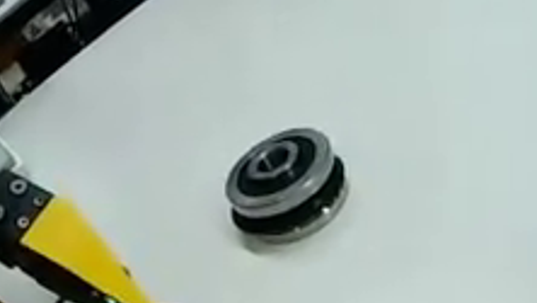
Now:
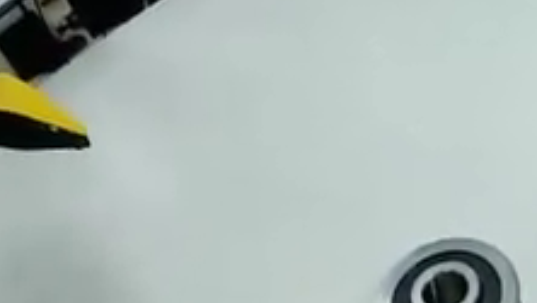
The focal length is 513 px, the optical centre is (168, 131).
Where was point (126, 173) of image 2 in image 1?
[62, 168]
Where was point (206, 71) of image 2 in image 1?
[128, 86]
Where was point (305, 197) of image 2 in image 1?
[194, 150]
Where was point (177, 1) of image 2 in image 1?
[109, 40]
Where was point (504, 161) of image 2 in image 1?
[344, 92]
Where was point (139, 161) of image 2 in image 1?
[72, 158]
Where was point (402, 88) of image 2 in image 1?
[274, 63]
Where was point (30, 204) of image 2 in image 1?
out of view
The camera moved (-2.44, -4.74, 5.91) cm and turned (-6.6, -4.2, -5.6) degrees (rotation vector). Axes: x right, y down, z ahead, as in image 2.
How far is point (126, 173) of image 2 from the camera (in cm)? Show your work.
In image 1: (62, 168)
Lens distortion: small
With the camera's turn undone = (62, 168) rotated by (6.6, 4.2, 5.6) degrees = (101, 100)
Parallax in y = 100 − 173 = -73 px
Pixels from centre = 100 − 131 = -31 px
Depth = (focal length × move down − pixels from centre × move ahead) ÷ parallax = (513 × (-4.74) − (-31) × 5.91) ÷ (-73) = (-2431.62 − (-183.21)) ÷ (-73) = -2248.41 ÷ (-73) = 30.8 cm
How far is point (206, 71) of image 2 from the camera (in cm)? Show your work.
In image 1: (128, 86)
Lens distortion: small
With the camera's turn undone = (128, 86) rotated by (6.6, 4.2, 5.6) degrees = (173, 24)
Parallax in y = 24 − 71 = -47 px
Pixels from centre = 24 − 131 = -107 px
Depth = (focal length × move down − pixels from centre × move ahead) ÷ parallax = (513 × (-4.74) − (-107) × 5.91) ÷ (-47) = (-2431.62 − (-632.37)) ÷ (-47) = -1799.25 ÷ (-47) = 38.3 cm
